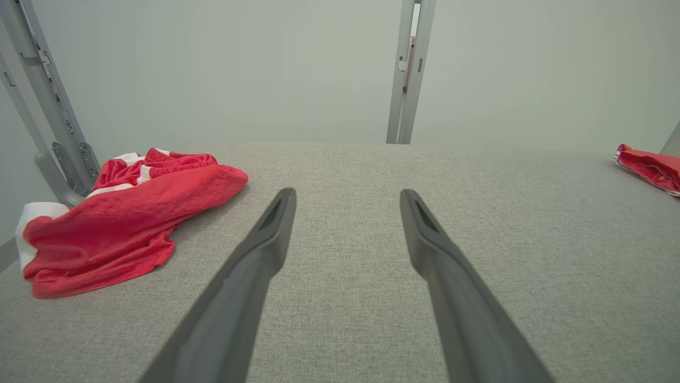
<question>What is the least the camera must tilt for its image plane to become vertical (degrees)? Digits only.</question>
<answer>38</answer>
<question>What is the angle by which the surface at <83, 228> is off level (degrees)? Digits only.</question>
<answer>88</answer>
